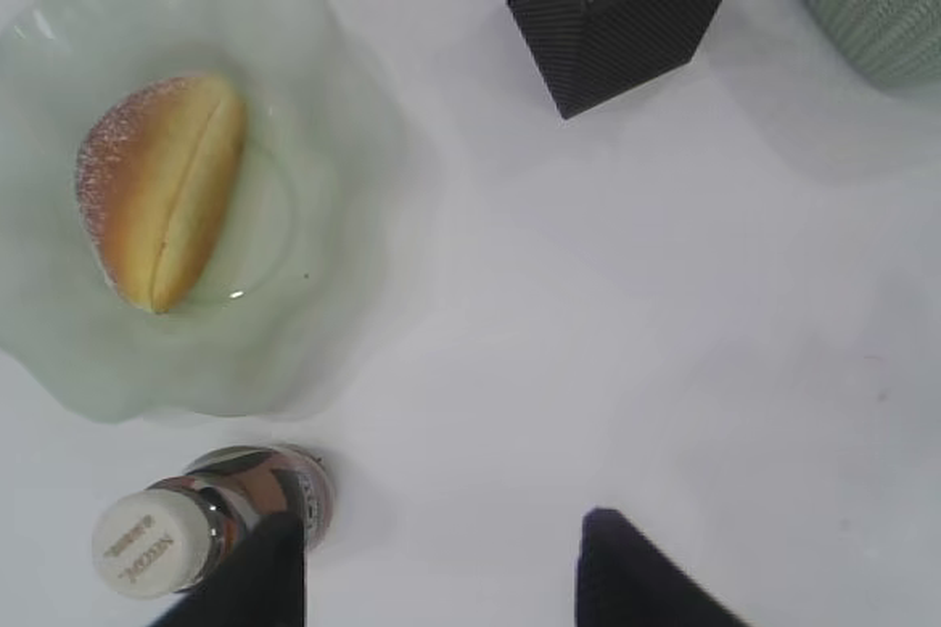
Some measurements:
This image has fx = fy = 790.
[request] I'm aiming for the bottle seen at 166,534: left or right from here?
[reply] Left.
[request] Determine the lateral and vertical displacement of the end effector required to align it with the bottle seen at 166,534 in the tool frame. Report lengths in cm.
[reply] 8 centimetres to the left, 6 centimetres down.
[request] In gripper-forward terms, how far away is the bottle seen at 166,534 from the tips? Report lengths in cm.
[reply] Approx. 10 centimetres.
